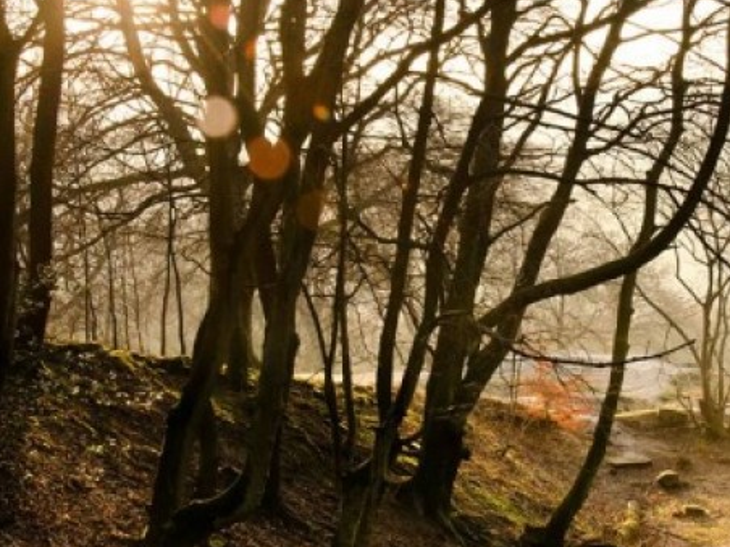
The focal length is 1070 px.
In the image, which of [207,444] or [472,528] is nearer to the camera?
[207,444]

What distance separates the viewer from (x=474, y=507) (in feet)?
45.8

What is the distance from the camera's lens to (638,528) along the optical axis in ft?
50.6

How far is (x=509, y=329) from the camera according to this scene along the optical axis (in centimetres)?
1144

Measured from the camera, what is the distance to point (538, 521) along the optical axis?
15031mm

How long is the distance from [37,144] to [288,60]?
10.0 feet

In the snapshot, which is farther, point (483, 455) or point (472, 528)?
point (483, 455)

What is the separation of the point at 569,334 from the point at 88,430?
783cm

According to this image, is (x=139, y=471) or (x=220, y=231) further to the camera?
(x=139, y=471)

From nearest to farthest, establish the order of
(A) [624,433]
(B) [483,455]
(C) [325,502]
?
(C) [325,502] → (B) [483,455] → (A) [624,433]

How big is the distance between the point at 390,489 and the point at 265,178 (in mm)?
7090

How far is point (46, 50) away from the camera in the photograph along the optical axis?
7.53 meters

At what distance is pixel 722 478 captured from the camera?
72.1 feet

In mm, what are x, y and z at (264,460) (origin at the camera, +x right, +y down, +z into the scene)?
(-639, 1203, 7142)

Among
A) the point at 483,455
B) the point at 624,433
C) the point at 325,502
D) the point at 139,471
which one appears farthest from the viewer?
the point at 624,433

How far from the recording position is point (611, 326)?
193ft

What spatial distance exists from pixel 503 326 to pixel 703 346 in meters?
15.6

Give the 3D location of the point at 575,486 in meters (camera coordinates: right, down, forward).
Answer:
(2.62, 2.65, 13.34)

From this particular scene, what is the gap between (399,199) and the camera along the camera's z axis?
37.9 ft

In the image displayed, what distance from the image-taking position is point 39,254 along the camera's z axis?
365 inches

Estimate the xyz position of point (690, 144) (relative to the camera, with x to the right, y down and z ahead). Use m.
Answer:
(2.57, -1.02, 8.23)

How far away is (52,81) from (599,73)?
4.64m

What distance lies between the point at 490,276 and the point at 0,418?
10.7m
